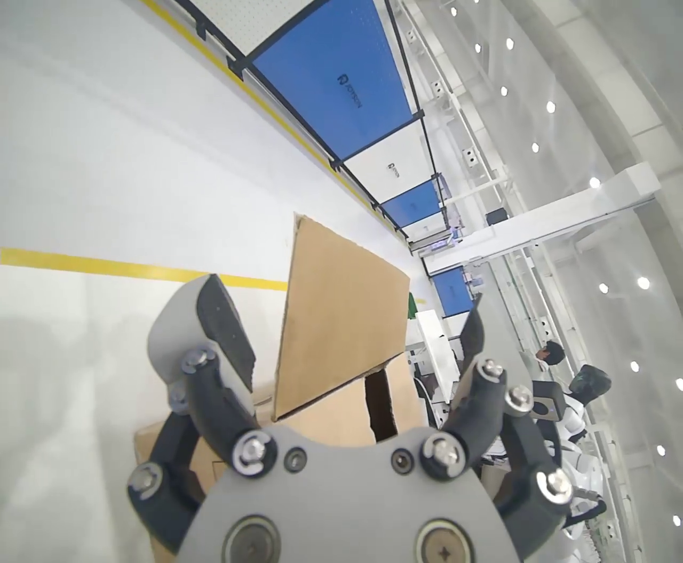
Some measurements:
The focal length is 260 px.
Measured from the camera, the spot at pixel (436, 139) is 18.8 feet away.
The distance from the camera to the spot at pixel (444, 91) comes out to 18.0 feet.
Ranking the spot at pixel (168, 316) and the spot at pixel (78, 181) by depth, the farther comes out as the spot at pixel (78, 181).
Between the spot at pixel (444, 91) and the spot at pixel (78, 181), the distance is 22.4 feet.
